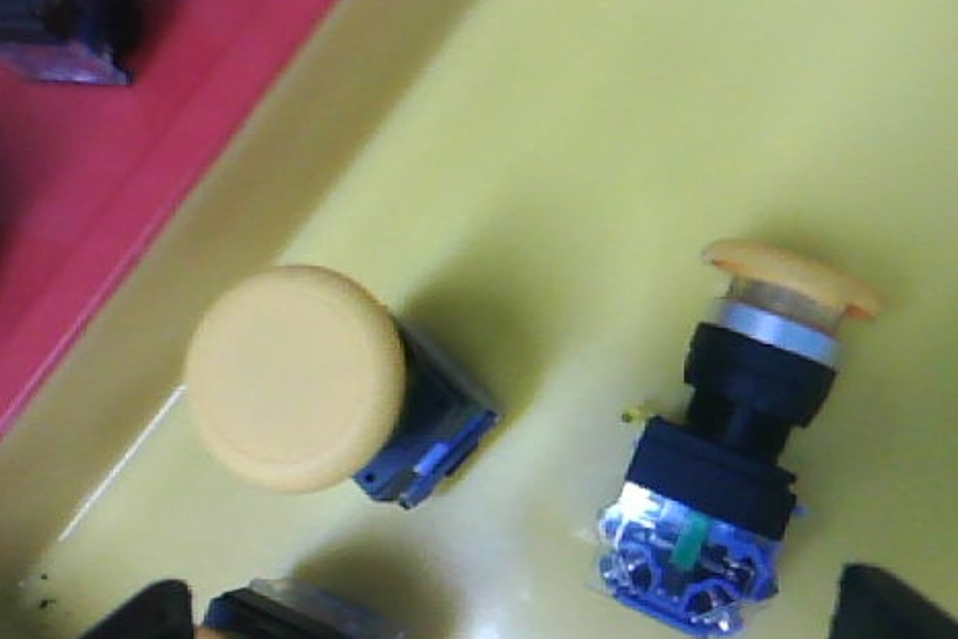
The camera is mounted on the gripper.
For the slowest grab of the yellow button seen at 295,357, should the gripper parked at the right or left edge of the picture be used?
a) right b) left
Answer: a) right
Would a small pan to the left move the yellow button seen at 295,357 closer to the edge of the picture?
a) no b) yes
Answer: a) no
